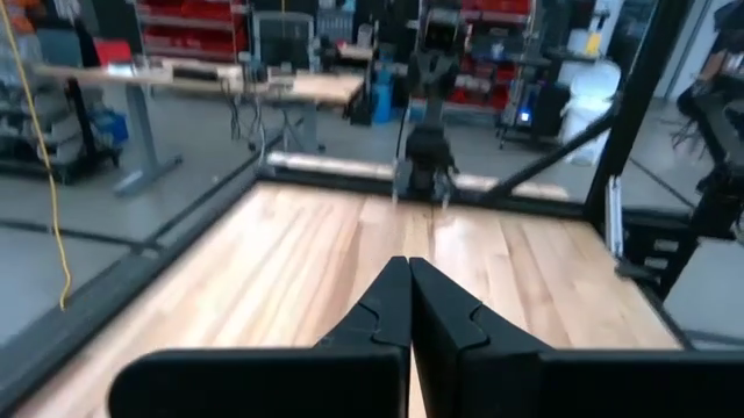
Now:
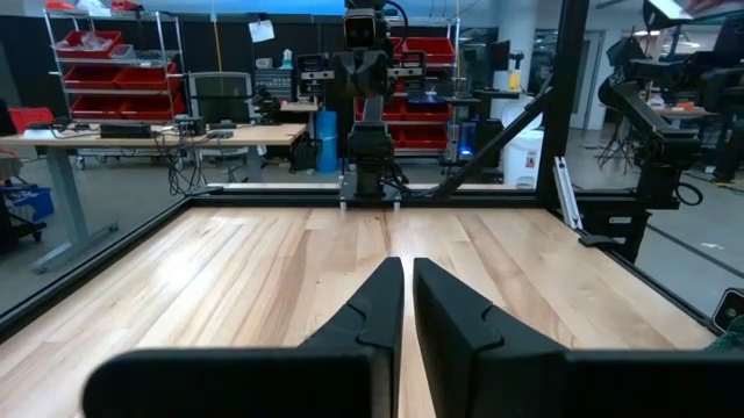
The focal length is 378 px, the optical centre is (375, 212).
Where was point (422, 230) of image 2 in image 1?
[465, 237]
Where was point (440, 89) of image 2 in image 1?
[508, 45]
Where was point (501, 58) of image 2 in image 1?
[583, 15]
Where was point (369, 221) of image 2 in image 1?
[417, 218]
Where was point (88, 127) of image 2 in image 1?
[161, 65]
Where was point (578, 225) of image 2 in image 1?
[618, 250]
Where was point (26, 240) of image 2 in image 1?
[107, 164]
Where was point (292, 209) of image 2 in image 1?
[348, 195]
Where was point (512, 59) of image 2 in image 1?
[595, 18]
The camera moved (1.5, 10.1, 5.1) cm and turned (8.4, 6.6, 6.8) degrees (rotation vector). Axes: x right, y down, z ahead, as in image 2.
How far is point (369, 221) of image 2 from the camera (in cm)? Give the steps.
Same point in image 1: (417, 218)
Lens distortion: small
Corrected for the turn = (417, 218) rotated by (-8.4, -6.6, -6.8) degrees = (377, 271)
Disparity in y = 271 - 221 = 50 px
Pixels from centre = 271 - 212 = 59 px
Depth = (focal length * move down - pixels from centre * move ahead) / disparity = (378 * 10.1 - 59 * 5.1) / 50 = (3817.8 - 300.9) / 50 = 3516.9 / 50 = 70.3 cm
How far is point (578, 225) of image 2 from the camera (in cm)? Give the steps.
Same point in image 1: (618, 250)
Lens distortion: small
Corrected for the turn = (618, 250) rotated by (-8.4, -6.6, -6.8) degrees = (570, 277)
Disparity in y = 277 - 225 = 52 px
Pixels from centre = 277 - 212 = 65 px
Depth = (focal length * move down - pixels from centre * move ahead) / disparity = (378 * 10.1 - 65 * 5.1) / 52 = (3817.8 - 331.5) / 52 = 3486.3 / 52 = 67.0 cm
